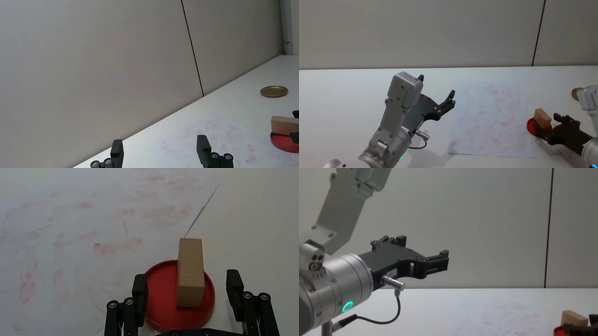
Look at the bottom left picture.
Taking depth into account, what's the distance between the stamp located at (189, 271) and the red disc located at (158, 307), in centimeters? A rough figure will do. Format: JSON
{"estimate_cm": 5}
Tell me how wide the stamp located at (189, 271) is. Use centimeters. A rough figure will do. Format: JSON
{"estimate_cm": 2}
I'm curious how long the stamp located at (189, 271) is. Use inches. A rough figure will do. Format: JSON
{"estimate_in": 2}
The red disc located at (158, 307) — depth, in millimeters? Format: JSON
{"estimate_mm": 198}
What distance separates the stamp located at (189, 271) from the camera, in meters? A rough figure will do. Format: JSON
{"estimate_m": 0.18}
